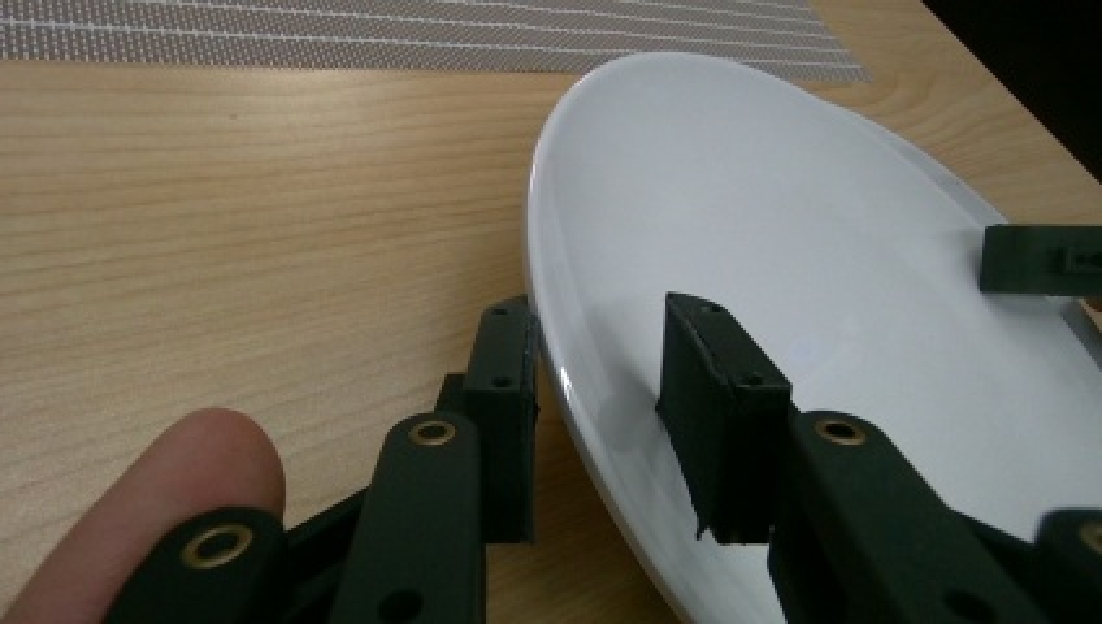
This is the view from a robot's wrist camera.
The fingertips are thirty-seven millimetres off the tabletop.
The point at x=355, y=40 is zero millimetres above the tabletop.
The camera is one hundred twenty-five millimetres above the tabletop.
